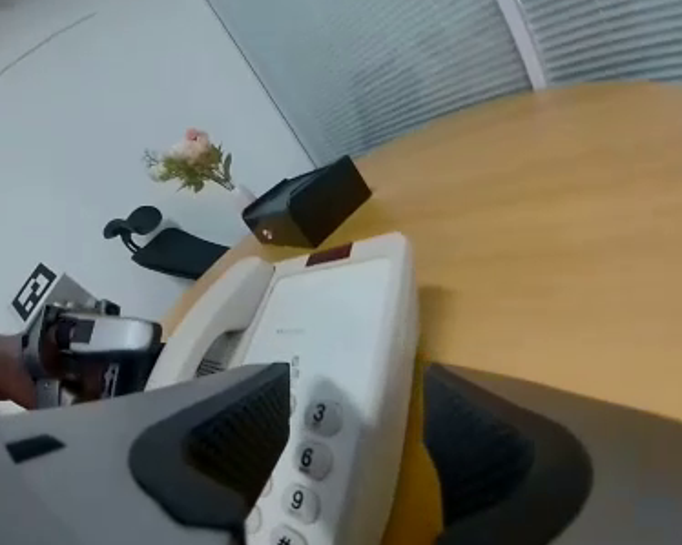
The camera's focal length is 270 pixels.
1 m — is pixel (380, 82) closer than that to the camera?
yep
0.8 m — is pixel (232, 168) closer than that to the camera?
nope
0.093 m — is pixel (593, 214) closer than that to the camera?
nope
